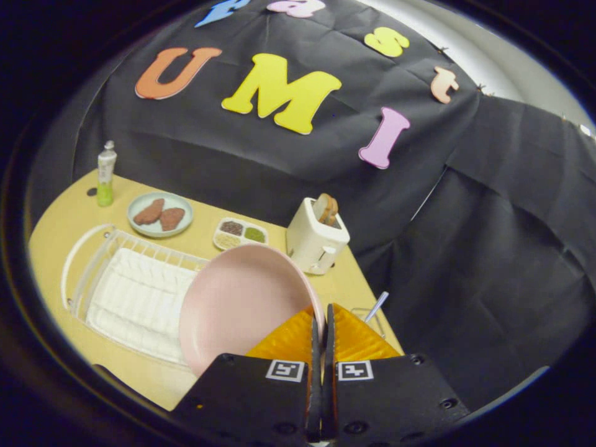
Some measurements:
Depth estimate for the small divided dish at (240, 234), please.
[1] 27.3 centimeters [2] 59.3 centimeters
2
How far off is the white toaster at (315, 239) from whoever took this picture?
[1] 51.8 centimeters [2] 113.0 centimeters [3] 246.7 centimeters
1
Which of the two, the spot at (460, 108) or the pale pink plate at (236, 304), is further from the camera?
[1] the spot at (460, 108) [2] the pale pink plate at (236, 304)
1
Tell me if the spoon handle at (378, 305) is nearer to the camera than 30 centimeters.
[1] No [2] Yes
1
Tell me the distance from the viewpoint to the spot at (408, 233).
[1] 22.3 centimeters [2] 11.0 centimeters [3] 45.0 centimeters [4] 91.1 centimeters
4
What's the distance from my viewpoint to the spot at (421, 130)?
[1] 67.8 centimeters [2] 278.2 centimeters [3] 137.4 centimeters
1
